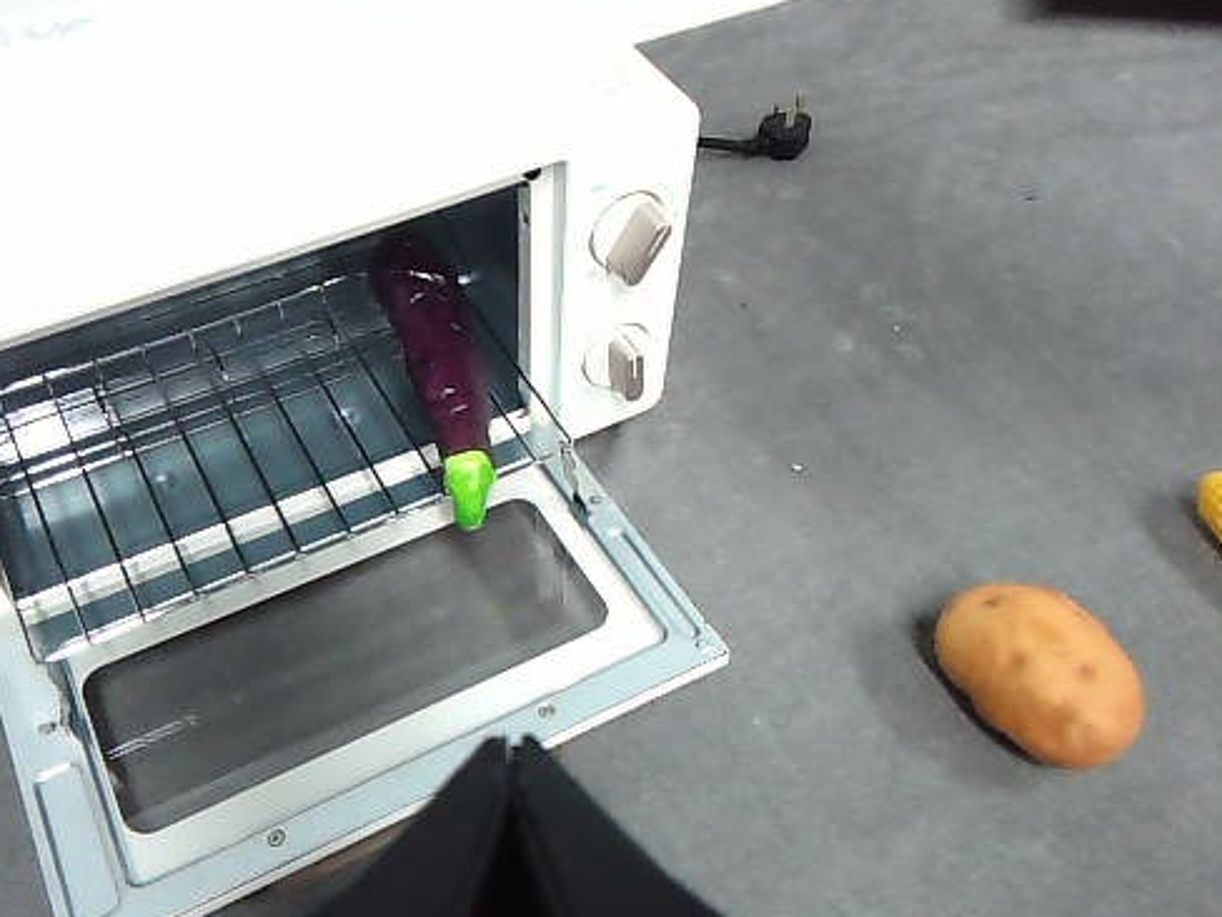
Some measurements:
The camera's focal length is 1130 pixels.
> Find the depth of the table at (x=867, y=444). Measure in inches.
24.7 in, roughly.
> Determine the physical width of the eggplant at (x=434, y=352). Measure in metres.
Close to 0.030 m.
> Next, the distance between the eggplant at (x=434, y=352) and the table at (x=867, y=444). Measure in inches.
10.2 in or so.
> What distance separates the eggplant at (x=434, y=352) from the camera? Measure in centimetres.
Around 51.3 cm.
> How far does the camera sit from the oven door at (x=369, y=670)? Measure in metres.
Maybe 0.546 m.
